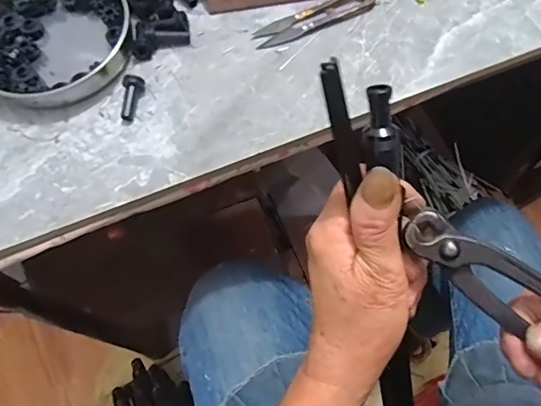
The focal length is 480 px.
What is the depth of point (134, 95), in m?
0.403
